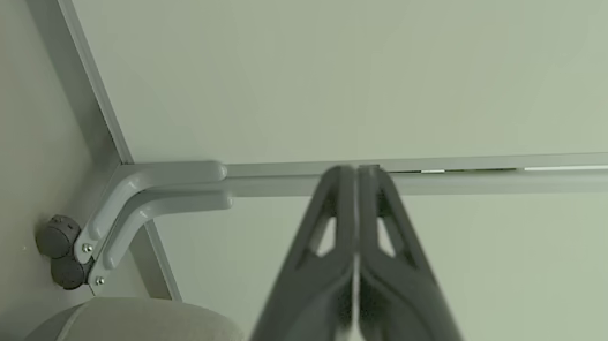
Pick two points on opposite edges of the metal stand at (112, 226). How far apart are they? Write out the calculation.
Real span ≈ 29.3 cm
Edges: (50, 267), (213, 162)
Span in pixels = √((213 - 50)² + (267 - 162)²) = 194 px
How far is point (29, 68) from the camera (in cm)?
80.8
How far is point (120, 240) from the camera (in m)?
0.929
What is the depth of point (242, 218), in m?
1.032
